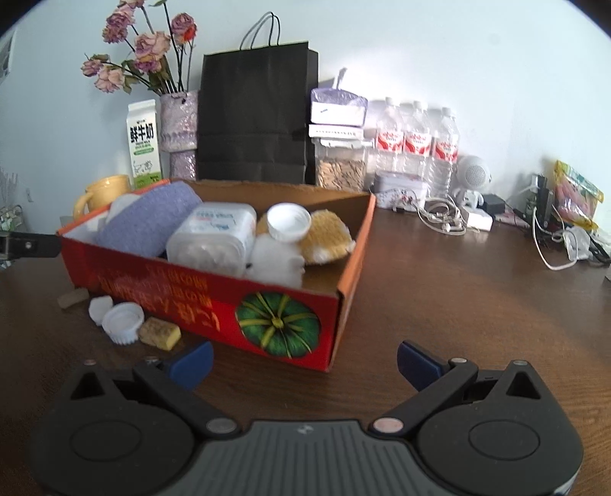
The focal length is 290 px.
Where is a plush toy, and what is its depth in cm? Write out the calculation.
Location: (325, 237)
Endpoints: (311, 214), (334, 260)
Size in the image = √((334 - 311)² + (260 - 214)²) = 51 px
True size ≈ 5.3 cm
Distance from the camera = focal length × true size / size in the image = 290 × 5.3 / 51 = 30.1 cm
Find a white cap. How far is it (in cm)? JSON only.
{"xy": [288, 221], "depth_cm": 26.1}
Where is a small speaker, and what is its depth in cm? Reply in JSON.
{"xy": [474, 176], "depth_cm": 51.1}
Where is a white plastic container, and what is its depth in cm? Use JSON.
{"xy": [214, 237], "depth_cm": 20.8}
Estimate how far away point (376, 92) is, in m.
0.523
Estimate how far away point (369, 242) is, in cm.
38.8
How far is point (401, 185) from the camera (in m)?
0.499
